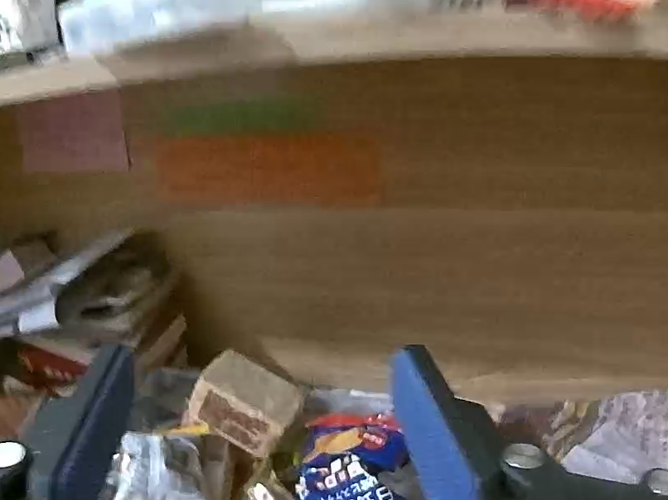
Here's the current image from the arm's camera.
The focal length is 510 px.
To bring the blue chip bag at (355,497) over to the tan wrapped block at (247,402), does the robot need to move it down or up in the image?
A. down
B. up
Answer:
B.
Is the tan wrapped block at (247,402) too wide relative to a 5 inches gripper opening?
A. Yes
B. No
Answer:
B.
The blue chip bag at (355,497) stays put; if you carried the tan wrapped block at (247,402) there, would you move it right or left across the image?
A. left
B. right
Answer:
B.
